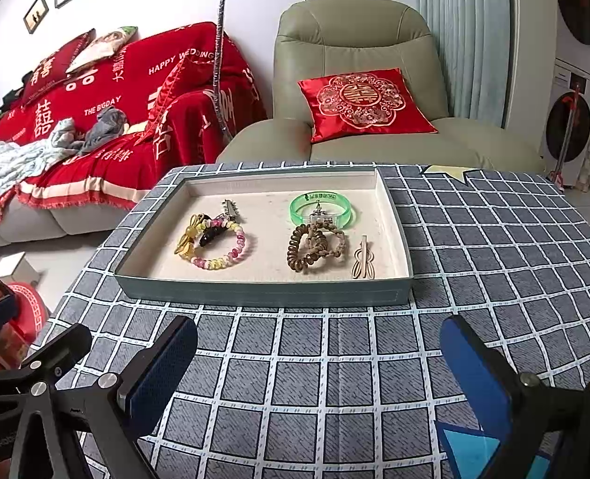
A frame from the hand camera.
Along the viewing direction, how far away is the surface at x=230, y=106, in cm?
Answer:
~113.8 centimetres.
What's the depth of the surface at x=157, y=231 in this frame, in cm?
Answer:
~34.4 centimetres.
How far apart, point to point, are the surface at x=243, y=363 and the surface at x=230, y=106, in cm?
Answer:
~116.9 centimetres.
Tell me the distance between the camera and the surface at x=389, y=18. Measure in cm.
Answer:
~97.3 centimetres.
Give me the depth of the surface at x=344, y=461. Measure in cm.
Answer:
~14.6 centimetres.
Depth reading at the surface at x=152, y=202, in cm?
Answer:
~43.3 centimetres.
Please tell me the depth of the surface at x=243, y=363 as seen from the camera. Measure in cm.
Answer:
~21.4 centimetres.
